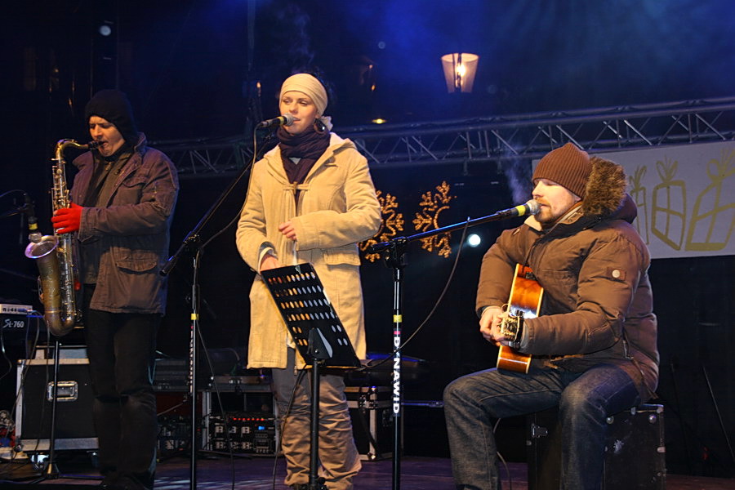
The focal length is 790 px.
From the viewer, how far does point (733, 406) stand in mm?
6652

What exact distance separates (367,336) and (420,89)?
8.63 feet

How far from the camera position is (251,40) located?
27.0ft

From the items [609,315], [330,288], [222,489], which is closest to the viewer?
[609,315]

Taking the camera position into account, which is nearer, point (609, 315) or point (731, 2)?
point (609, 315)

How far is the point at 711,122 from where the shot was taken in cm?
686

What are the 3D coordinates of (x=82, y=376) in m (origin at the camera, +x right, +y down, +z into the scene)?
(-2.06, 0.95, 5.73)

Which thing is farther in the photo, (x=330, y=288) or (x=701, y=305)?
(x=701, y=305)

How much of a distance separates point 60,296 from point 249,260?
1.49 meters

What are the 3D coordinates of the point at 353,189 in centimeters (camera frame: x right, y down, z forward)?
(-7, -27, 383)

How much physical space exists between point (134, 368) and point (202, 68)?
5222 millimetres

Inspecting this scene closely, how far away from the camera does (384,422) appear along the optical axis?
6.70 m

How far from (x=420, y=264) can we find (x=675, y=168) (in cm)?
265

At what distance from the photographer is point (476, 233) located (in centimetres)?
768

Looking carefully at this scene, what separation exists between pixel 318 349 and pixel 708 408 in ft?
15.9

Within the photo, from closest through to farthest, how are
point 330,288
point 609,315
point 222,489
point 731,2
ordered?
1. point 609,315
2. point 330,288
3. point 222,489
4. point 731,2

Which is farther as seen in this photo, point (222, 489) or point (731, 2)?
point (731, 2)

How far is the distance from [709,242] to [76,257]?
16.9 ft

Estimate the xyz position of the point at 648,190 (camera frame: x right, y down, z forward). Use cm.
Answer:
(251, -48, 707)

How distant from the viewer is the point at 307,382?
3.66 meters

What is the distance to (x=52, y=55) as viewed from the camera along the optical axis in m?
7.27

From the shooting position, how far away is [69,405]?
5.66 meters

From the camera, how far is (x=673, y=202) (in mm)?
6930
